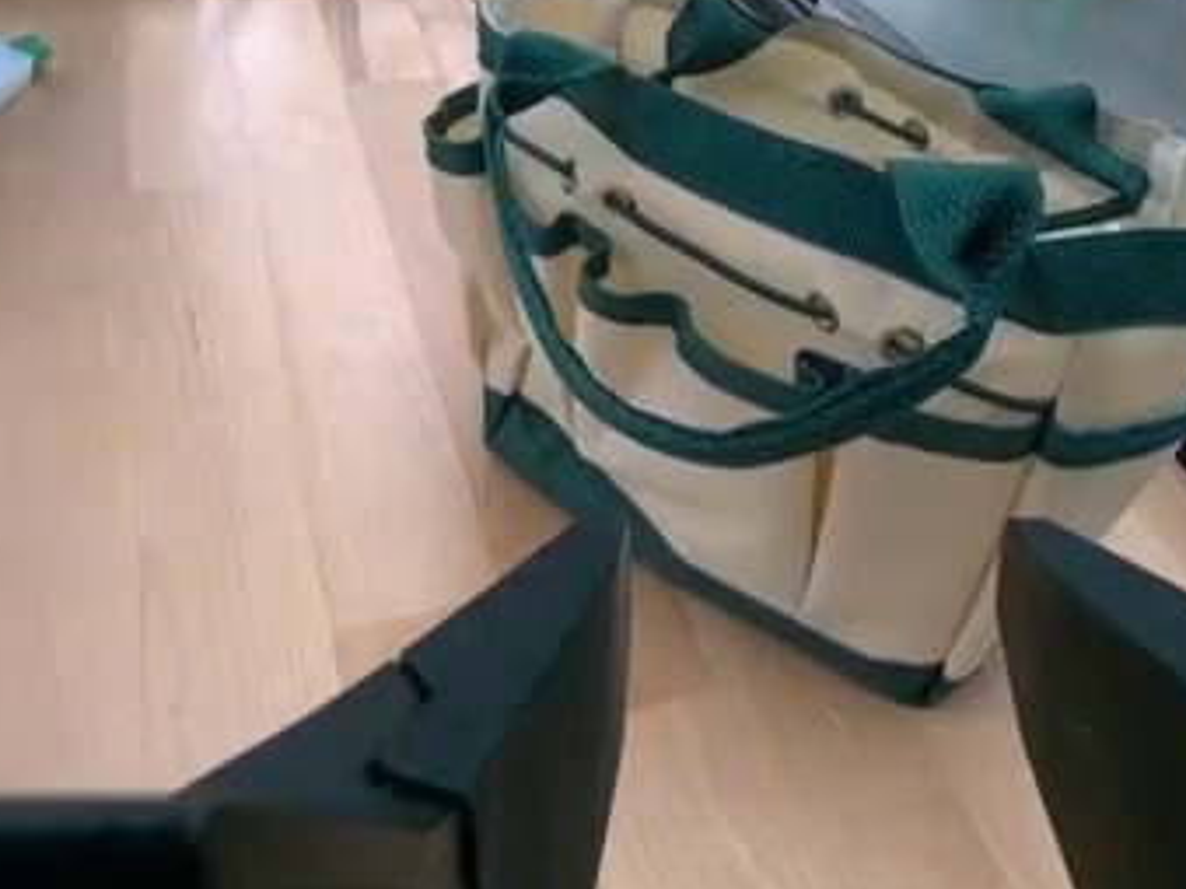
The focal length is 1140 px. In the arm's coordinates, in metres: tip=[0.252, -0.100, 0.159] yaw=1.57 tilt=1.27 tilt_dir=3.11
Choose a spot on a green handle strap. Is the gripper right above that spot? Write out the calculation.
Green handle strap: at (963, 208)
Spot straight below the gripper: below the image
Gap right in the image ≈ 0.034 m
Gap up in the image ≈ 0.109 m
Image right, in the arm's axes = (cos(yaw), sin(yaw)) = (cos(1.57), sin(1.57)) = (0.001, 1.000)
Image up, in the arm's axes = (-sin(yaw), cos(yaw)) = (-1.000, 0.001)
Move = gap right * image right + gap up * image up = 0.034 * (0.001, 1.000) + 0.109 * (-1.000, 0.001) = (-0.109, 0.034) m
Goal = tip + move = (0.252, -0.100) + (-0.109, 0.034) = (0.143, -0.066) m
Distance to move = sqrt((-0.109)^2 + 0.034^2) = 0.114 m
Lined up (within 0.02 m)? 0.114 >= 0.02, so no
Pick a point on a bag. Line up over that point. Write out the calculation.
Bag: at (855, 278)
Spot straight below the gripper: below the image
Gap right in the image ≈ 0.020 m
Gap up in the image ≈ 0.120 m
Image right, in the arm's axes = (cos(yaw), sin(yaw)) = (cos(1.57), sin(1.57)) = (0.001, 1.000)
Image up, in the arm's axes = (-sin(yaw), cos(yaw)) = (-1.000, 0.001)
Move = gap right * image right + gap up * image up = 0.020 * (0.001, 1.000) + 0.120 * (-1.000, 0.001) = (-0.120, 0.020) m
Goal = tip + move = (0.252, -0.100) + (-0.120, 0.020) = (0.132, -0.080) m
Distance to move = sqrt((-0.120)^2 + 0.020^2) = 0.122 m
Lined up to begin with (within 0.02 m)? 0.122 >= 0.02, so no
